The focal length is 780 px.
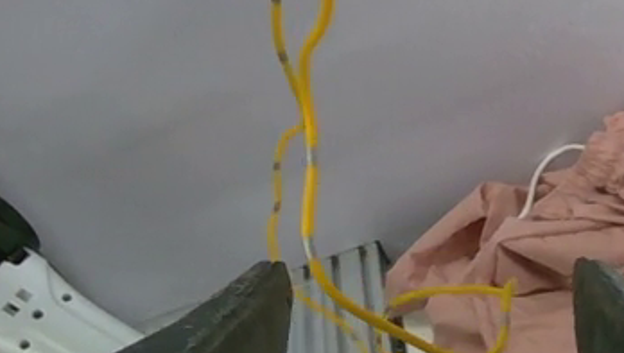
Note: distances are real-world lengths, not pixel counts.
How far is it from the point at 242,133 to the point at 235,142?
0.01 metres

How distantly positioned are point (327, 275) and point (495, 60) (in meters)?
0.27

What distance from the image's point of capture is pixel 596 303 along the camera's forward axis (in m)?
0.12

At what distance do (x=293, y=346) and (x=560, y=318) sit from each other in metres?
0.26

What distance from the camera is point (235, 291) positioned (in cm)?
12.7

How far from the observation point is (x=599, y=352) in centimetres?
11.7

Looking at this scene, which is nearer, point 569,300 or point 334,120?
point 569,300

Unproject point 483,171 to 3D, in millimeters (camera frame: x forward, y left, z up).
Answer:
(737, -168, 5)

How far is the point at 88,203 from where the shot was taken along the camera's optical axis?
753 millimetres

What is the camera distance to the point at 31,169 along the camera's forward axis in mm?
731

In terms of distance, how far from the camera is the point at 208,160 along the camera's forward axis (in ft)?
2.38

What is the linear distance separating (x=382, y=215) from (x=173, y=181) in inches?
7.92

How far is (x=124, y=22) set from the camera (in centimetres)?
64.3

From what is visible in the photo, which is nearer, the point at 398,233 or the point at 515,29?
the point at 515,29

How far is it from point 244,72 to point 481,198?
0.23 metres

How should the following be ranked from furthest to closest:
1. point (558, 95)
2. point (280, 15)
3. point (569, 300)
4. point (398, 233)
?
point (398, 233), point (558, 95), point (280, 15), point (569, 300)

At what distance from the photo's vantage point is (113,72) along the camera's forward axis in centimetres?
67.0

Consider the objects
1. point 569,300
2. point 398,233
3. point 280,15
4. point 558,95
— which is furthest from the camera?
point 398,233

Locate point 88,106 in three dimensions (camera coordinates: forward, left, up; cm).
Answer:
(69.0, 18.3, 5.9)

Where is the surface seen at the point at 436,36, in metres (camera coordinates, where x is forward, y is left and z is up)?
(0.651, -0.107, 0.119)

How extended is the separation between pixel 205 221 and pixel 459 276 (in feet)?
0.86

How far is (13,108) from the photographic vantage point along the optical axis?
69.0 centimetres

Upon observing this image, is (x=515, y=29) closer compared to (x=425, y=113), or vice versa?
(x=515, y=29)
